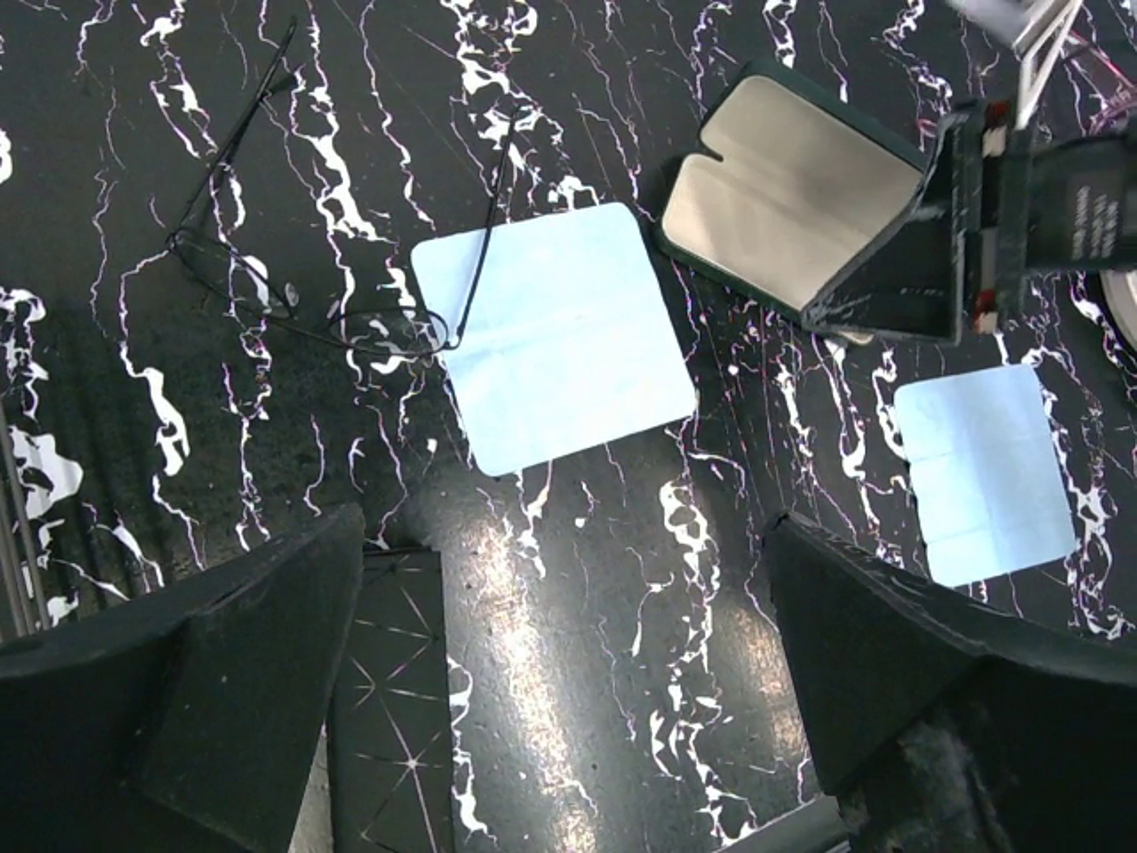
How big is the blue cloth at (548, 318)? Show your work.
Real size ≈ 13.5 cm
Opposite edges: (518, 222), (590, 447)
Size in the image = √((590 − 518)² + (447 − 222)²) = 236 px
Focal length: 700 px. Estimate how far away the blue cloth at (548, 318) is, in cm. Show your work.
Distance from the camera = focal length × real size ÷ size in the image = 700 × 13.5 ÷ 236 = 40.0 cm
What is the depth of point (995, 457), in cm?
48.2
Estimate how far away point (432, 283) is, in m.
0.377
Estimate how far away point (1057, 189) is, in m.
0.286
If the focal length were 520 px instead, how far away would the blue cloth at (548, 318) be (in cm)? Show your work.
Distance from the camera = focal length × real size ÷ size in the image = 520 × 13.5 ÷ 236 = 29.7 cm
